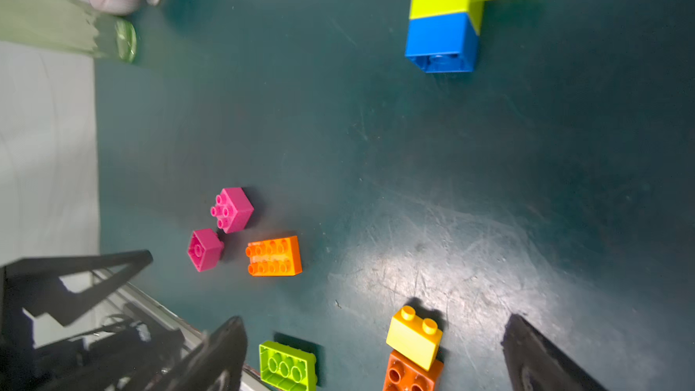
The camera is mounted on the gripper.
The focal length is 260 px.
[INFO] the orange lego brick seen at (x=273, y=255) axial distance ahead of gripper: 13.2 cm
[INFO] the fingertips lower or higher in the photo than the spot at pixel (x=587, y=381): higher
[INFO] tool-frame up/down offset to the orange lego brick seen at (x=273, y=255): down: 8.2 cm
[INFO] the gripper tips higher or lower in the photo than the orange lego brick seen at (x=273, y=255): lower
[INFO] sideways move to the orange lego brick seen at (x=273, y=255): left: 9.5 cm
